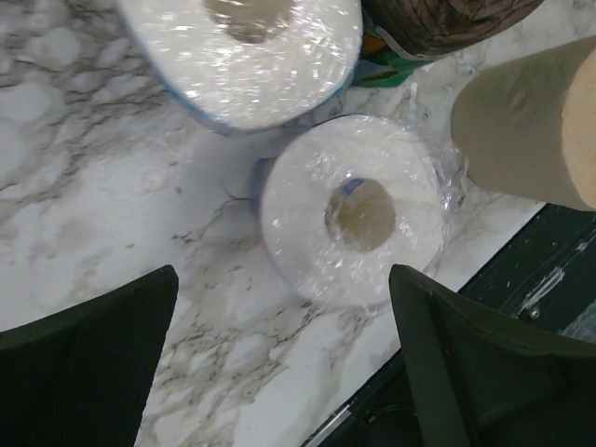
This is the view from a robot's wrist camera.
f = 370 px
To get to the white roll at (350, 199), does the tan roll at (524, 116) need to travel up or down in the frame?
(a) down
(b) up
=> a
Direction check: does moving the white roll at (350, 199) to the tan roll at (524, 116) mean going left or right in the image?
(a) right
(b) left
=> a
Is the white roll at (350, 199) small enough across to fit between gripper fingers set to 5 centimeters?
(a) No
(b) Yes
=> a
